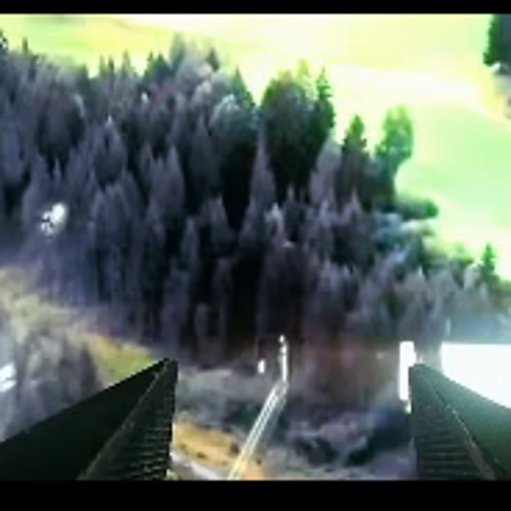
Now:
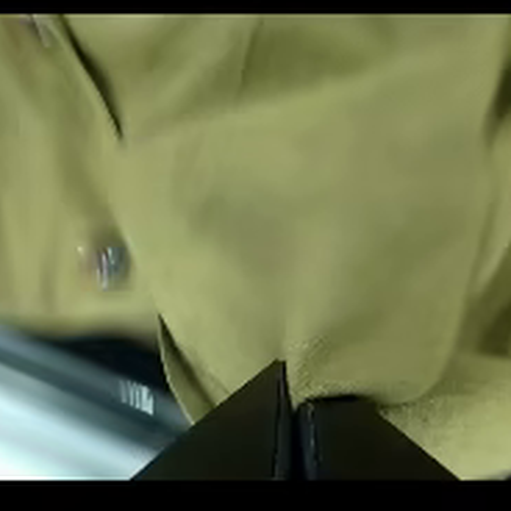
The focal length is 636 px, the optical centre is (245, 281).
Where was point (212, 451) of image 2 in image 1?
on the gripper
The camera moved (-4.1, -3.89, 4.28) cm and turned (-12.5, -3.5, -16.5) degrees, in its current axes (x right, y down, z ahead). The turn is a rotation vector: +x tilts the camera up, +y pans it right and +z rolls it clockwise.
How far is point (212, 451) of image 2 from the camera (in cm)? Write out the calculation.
In image 1: it moves with the camera, so can't triangulate
Depth by eye ≈ 11.4 cm
